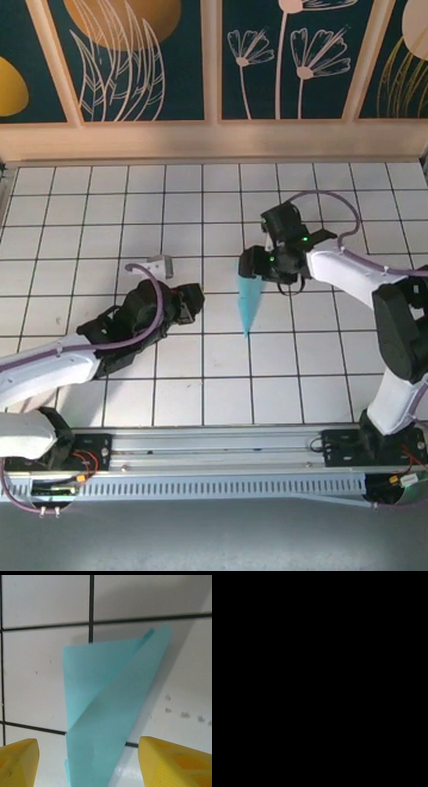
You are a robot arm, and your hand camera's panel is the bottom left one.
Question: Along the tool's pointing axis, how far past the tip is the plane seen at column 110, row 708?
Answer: 4.9 cm

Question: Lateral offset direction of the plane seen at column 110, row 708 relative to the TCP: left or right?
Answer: right

